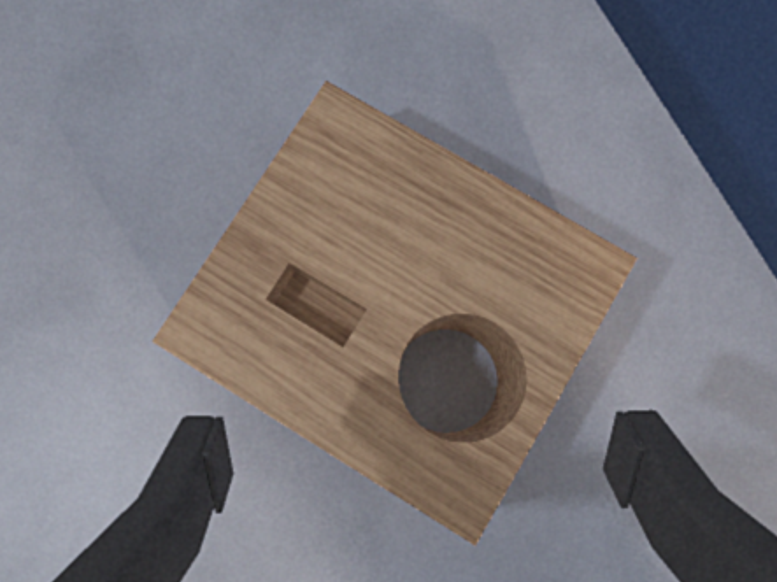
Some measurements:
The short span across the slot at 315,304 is 0.018 meters.
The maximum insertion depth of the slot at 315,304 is 0.017 meters.
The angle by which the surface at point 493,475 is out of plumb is 90°.
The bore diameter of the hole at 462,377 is 0.050 meters.
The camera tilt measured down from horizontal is 80°.
